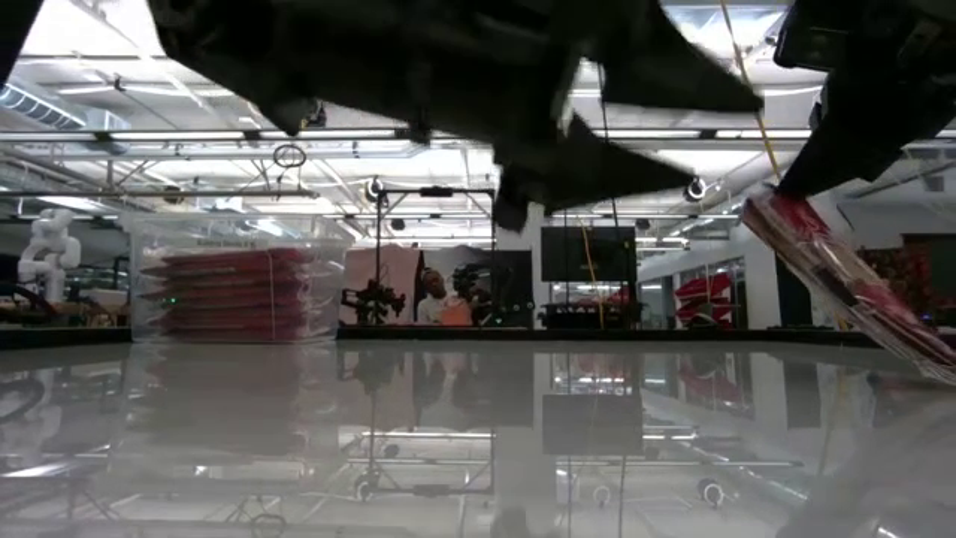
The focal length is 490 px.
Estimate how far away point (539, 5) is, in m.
0.162
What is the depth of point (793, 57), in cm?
34.6
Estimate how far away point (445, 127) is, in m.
0.229
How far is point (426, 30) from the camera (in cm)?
20.6
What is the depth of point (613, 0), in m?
0.148
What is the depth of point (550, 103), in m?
0.232
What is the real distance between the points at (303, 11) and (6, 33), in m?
0.318
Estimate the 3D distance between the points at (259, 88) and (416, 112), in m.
0.070
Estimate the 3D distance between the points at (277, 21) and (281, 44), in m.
0.009
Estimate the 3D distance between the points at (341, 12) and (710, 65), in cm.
15.4
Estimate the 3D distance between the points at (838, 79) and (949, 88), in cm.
5.6
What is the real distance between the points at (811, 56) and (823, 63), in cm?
1.1
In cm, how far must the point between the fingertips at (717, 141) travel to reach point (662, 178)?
3.2
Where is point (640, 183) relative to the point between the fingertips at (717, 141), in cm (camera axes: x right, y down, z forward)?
-2.9, 1.6, 2.3
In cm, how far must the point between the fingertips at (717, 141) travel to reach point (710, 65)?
4.7
